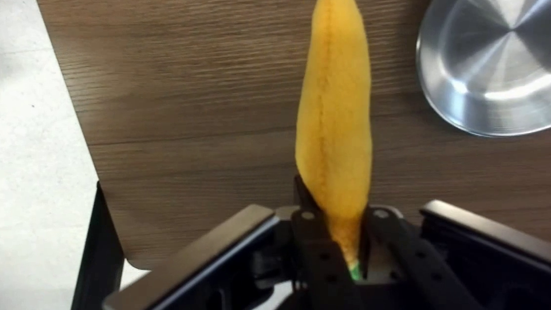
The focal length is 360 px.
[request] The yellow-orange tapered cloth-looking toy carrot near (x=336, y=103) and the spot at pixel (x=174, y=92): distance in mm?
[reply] approximately 184 mm
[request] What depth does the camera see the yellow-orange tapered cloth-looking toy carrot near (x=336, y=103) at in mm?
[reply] approximately 133 mm
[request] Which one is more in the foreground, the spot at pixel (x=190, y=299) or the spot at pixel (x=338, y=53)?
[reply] the spot at pixel (x=190, y=299)
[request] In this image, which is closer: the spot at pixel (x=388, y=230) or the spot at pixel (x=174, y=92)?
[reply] the spot at pixel (x=388, y=230)
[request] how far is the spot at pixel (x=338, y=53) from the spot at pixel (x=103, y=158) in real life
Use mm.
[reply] approximately 256 mm
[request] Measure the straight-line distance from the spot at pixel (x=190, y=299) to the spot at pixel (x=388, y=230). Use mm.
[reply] approximately 65 mm
